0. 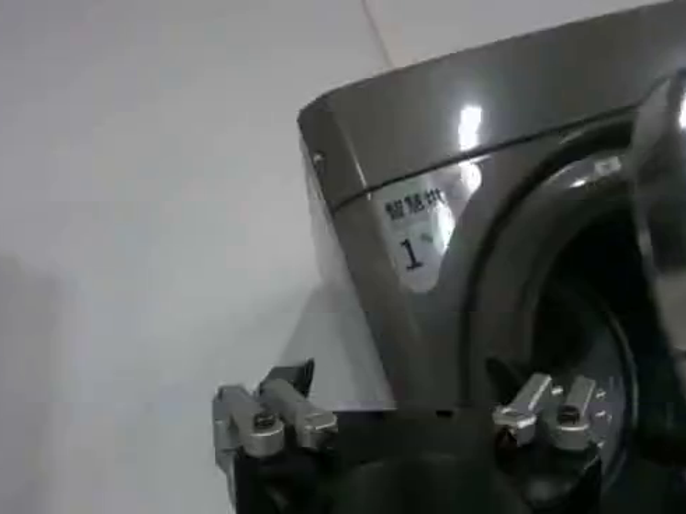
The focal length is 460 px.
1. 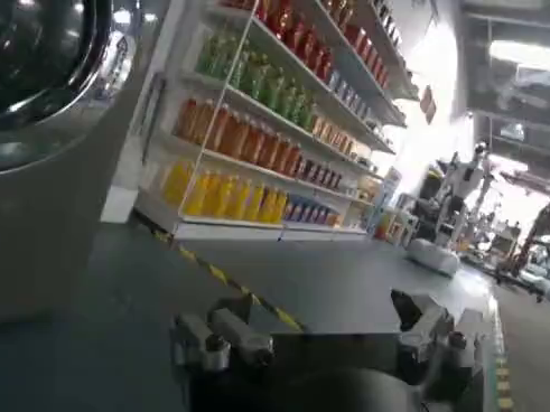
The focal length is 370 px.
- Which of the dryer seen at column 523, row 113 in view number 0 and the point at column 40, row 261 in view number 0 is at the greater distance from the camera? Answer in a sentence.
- Given the dryer seen at column 523, row 113 in view number 0 and the point at column 40, row 261 in view number 0, the farther one from the lens is the point at column 40, row 261 in view number 0.
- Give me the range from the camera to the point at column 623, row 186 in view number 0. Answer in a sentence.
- The camera sees the point at column 623, row 186 in view number 0 at a depth of 20.0 in.
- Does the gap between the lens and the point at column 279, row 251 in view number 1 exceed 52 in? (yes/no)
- yes
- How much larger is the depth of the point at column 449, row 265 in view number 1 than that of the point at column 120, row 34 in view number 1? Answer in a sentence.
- Measured from the camera, the point at column 449, row 265 in view number 1 sits behind the point at column 120, row 34 in view number 1 by 141.8 in.
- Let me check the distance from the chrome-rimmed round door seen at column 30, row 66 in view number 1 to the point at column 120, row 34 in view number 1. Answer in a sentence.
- The actual distance between the chrome-rimmed round door seen at column 30, row 66 in view number 1 and the point at column 120, row 34 in view number 1 is close to 6.5 in.
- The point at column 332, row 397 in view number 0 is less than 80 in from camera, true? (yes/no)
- yes
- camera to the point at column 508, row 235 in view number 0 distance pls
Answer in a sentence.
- The point at column 508, row 235 in view number 0 appears at a camera distance of 19.6 in.
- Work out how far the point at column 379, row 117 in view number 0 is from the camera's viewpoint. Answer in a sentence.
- Relative to the camera, the point at column 379, row 117 in view number 0 sits at a depth of 20.5 in.
